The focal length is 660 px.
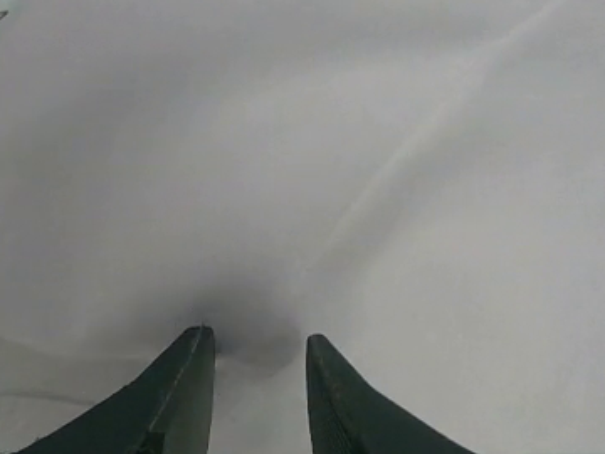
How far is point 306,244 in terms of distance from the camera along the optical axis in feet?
0.55

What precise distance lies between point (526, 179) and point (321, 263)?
2.25 inches

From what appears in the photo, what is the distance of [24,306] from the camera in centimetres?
15.4

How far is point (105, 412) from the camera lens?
0.09 metres

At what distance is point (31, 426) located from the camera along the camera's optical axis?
0.17 m

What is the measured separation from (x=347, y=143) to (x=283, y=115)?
17mm

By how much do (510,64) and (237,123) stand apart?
0.07 meters

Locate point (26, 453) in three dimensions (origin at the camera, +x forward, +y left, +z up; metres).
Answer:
(0.076, 0.033, -0.027)

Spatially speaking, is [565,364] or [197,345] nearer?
[197,345]

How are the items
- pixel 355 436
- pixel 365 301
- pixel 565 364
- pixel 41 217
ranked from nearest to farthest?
pixel 355 436 → pixel 41 217 → pixel 365 301 → pixel 565 364

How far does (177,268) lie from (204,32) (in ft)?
0.18

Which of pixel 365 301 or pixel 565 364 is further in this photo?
pixel 565 364

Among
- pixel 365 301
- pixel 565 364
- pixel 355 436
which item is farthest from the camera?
pixel 565 364

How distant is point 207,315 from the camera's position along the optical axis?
166 mm

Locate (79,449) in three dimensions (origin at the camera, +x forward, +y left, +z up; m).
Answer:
(0.077, 0.027, -0.027)

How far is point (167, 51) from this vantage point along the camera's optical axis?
0.14m

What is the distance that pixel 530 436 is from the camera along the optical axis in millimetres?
203

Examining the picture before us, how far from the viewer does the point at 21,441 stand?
0.543ft

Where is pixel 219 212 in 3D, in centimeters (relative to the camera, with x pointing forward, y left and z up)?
(15.8, 2.0, 0.3)

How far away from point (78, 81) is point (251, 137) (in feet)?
0.13

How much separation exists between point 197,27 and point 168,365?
74mm

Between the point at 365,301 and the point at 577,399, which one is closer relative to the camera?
the point at 365,301

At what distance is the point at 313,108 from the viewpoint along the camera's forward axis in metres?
0.16
